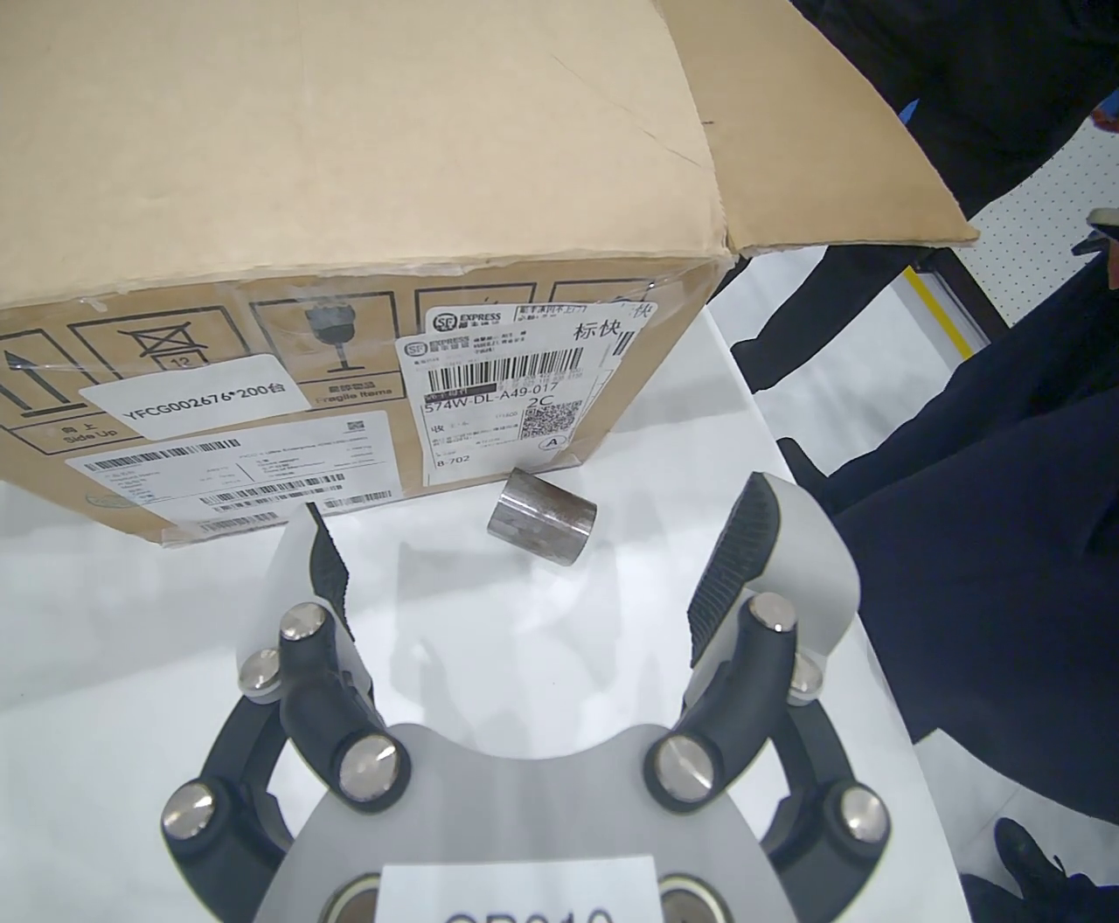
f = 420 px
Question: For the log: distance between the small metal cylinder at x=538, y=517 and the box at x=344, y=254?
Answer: About 0.146 metres

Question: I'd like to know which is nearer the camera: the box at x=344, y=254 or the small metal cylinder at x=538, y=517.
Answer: The box

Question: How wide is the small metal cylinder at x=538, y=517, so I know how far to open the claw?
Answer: About 0.048 metres

